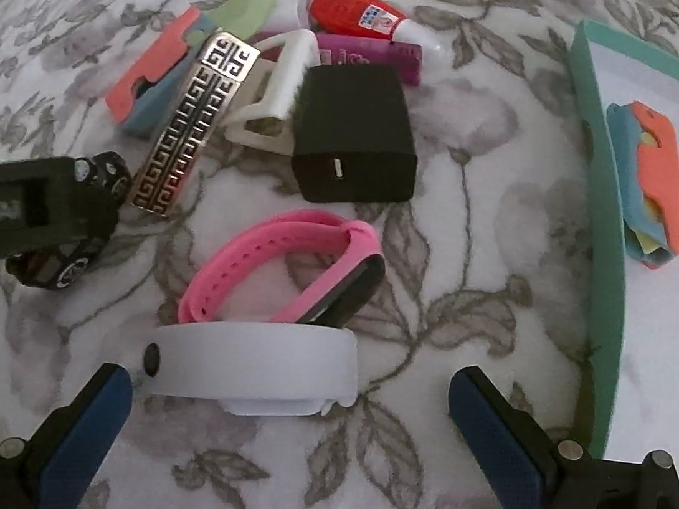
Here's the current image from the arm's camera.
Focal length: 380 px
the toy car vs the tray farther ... The toy car.
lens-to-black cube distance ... 12.2cm.
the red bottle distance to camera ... 16.3cm.
